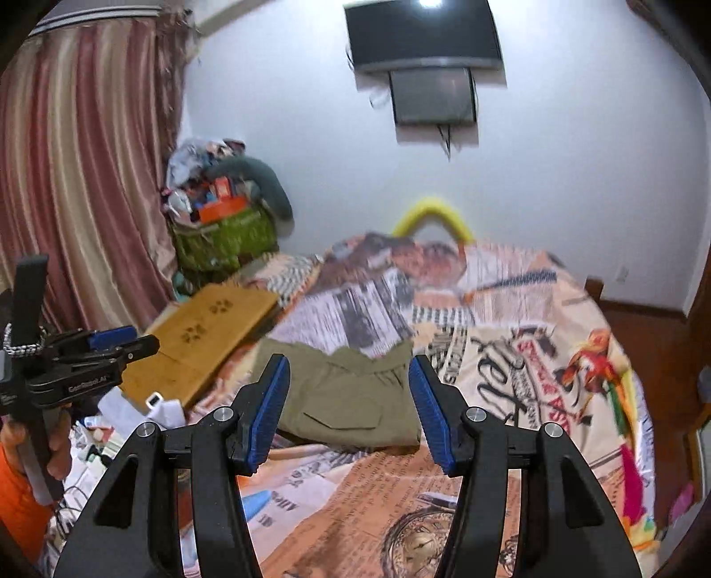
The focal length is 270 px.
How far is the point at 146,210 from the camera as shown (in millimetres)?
1348

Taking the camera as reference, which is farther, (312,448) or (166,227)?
(166,227)

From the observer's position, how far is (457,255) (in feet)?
2.219

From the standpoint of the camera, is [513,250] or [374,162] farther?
[374,162]

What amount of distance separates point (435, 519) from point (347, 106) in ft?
5.180

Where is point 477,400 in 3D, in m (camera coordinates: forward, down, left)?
(0.335, 0.147, -0.181)

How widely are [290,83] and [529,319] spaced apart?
1.612 metres

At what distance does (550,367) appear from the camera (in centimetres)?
38.4

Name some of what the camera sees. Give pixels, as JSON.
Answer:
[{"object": "TV", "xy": [421, 35]}, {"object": "striped curtain", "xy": [84, 177]}]

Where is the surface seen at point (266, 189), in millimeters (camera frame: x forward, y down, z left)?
(1467, -617, 476)

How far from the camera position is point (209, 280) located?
1.707 meters

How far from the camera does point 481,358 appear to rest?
40.0cm

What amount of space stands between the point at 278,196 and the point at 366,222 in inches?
21.24

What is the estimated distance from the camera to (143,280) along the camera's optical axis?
1304mm

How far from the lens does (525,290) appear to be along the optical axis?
0.511 m

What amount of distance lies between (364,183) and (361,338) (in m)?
1.068

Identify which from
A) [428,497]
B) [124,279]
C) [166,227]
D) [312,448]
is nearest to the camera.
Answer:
[428,497]

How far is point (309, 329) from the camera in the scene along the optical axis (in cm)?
60.3
